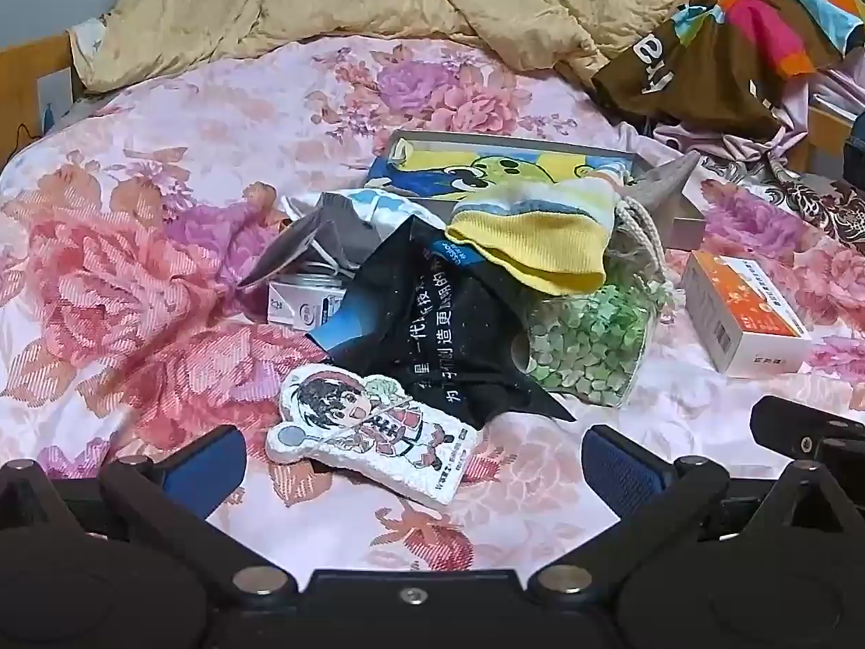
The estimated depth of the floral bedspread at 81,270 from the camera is 26.3 cm.
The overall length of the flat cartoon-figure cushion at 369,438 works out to 9.5 cm.
